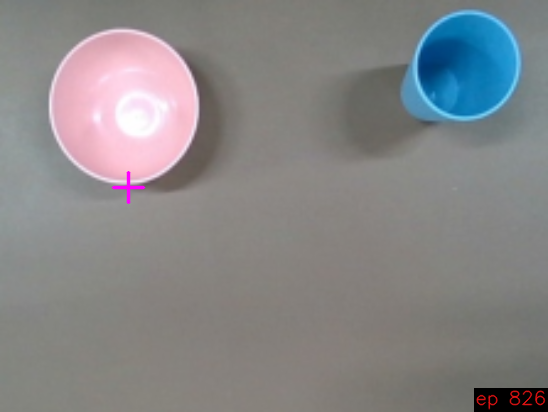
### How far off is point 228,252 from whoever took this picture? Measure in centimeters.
Point 228,252 is at a depth of 57.1 cm.

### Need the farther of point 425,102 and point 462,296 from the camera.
Between point 425,102 and point 462,296, the one lying at greater depth is point 462,296.

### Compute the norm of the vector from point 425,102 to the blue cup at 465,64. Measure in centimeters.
From point 425,102 to the blue cup at 465,64 it is 9.4 cm.

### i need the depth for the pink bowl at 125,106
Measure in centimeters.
In camera coordinates, the pink bowl at 125,106 has a depth of 55.9 cm.

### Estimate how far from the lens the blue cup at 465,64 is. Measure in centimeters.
Along the camera's viewing axis, the blue cup at 465,64 is 54.3 cm out.

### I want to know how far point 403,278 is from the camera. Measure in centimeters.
The distance from the camera to point 403,278 is 57.2 cm.

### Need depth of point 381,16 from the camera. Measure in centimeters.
Looking through the camera, point 381,16 is about 57.1 cm away.

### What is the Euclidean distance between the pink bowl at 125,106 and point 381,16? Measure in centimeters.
The pink bowl at 125,106 and point 381,16 are 25.8 cm apart.

